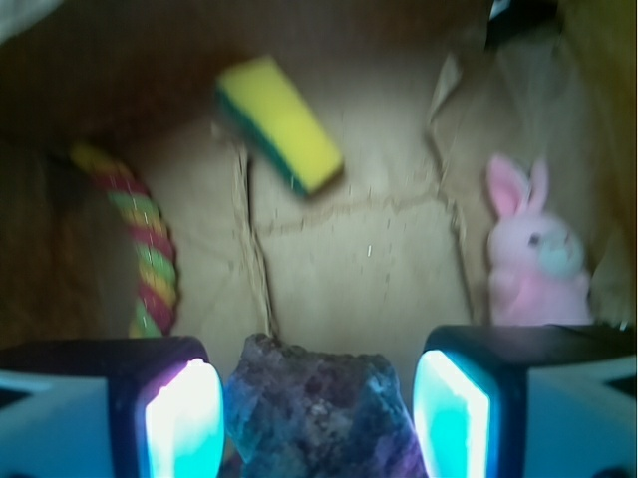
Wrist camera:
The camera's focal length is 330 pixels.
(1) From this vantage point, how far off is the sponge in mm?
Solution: About 148 millimetres
